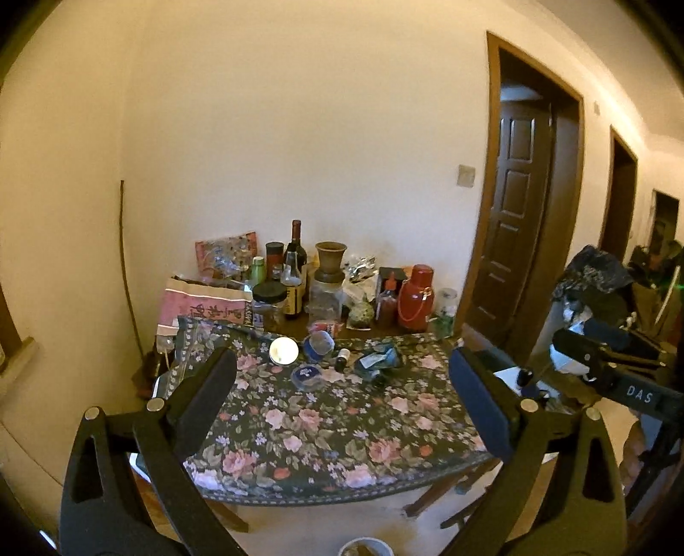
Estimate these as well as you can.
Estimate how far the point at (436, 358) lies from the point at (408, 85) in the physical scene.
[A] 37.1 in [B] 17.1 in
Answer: A
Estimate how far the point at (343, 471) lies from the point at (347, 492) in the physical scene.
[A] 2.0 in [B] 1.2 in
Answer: A
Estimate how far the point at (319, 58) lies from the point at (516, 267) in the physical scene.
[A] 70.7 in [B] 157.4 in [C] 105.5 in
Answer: A
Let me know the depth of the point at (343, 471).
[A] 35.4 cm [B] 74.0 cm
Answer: A
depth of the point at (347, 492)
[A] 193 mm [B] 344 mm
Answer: B
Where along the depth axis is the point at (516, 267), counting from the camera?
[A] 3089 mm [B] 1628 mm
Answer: B
